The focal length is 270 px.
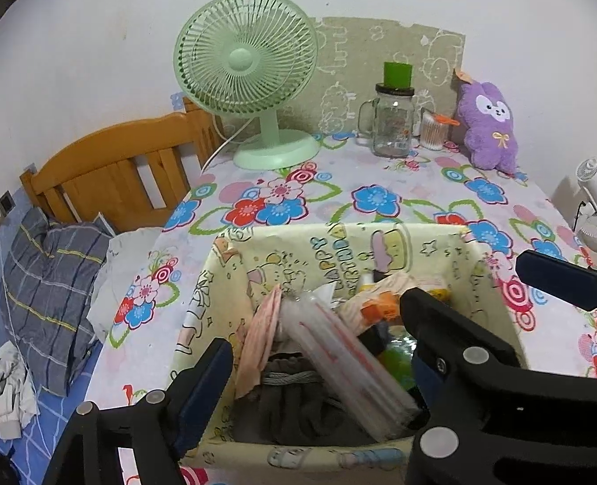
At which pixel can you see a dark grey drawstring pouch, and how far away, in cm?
(291,385), 14.4 cm

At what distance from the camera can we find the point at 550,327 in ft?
0.633

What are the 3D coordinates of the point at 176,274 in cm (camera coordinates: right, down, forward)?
(-14.9, 3.6, 30.9)

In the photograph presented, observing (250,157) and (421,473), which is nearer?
(421,473)

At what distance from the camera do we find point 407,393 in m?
0.126

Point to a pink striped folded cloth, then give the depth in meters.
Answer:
(258, 336), 0.179 meters

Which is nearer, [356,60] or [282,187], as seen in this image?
[282,187]

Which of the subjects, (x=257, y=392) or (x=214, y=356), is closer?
(x=214, y=356)

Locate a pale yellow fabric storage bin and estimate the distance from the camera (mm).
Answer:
(490, 310), 137 mm

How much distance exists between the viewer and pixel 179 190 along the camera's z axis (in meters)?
0.706

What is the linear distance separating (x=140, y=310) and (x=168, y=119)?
49.2 cm

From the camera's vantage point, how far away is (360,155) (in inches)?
19.48

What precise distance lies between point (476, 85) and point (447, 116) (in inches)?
4.46

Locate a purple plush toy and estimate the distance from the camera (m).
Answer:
(490,124), 0.412 m

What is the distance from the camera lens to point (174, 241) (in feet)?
1.174

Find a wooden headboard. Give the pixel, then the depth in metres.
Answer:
(118, 168), 0.655 metres

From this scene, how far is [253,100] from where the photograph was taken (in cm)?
36.9

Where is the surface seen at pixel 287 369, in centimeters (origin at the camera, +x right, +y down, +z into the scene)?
(-0.7, 7.5, 14.9)

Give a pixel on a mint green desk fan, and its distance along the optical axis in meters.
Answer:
(251, 79), 0.336 meters

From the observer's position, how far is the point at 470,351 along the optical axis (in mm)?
57

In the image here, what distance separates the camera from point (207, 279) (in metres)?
0.169

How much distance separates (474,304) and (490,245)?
19.5 centimetres

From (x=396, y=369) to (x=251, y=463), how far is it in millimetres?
99
